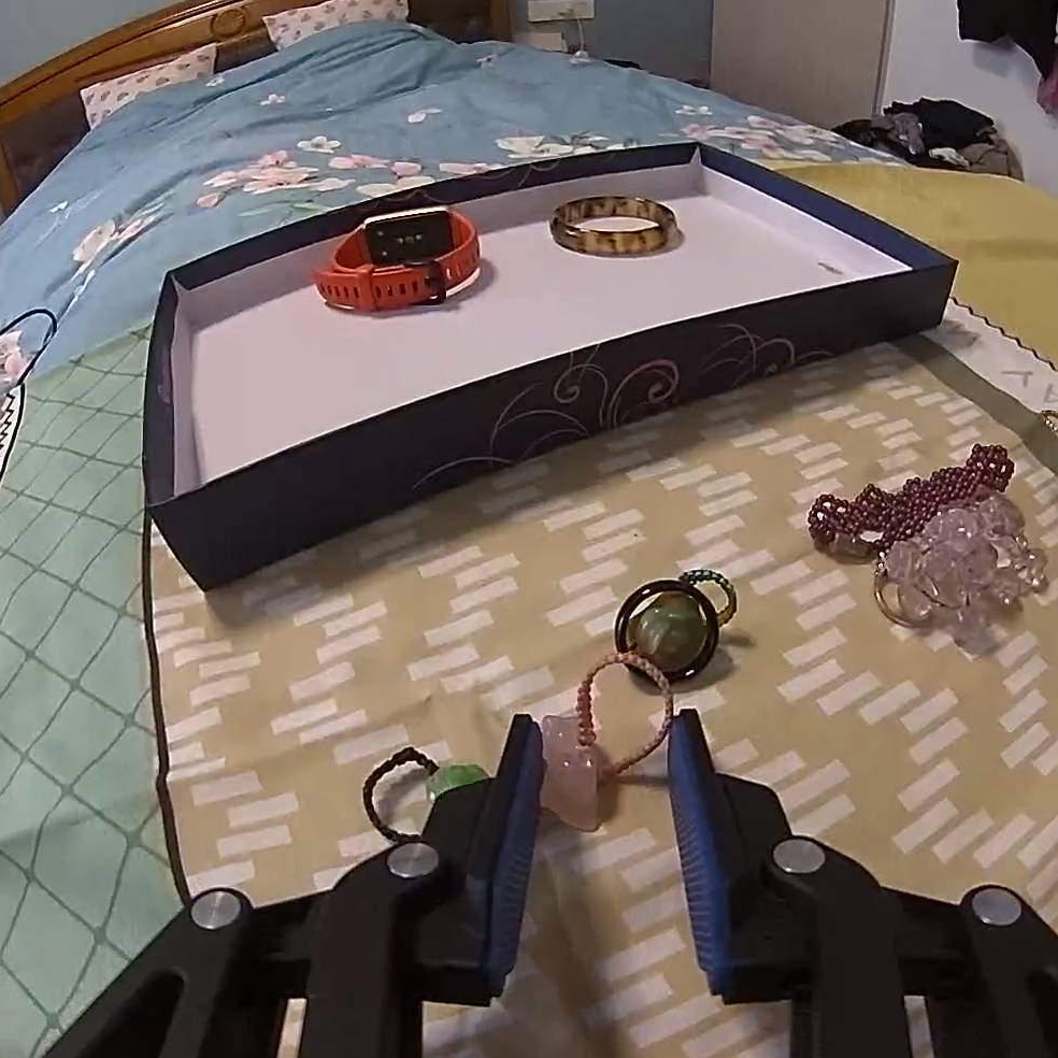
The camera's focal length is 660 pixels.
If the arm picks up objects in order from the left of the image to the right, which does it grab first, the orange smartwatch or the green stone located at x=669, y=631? the orange smartwatch
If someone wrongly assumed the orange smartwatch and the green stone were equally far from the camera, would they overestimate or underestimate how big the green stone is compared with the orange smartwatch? overestimate
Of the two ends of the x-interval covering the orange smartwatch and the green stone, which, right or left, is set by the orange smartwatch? left
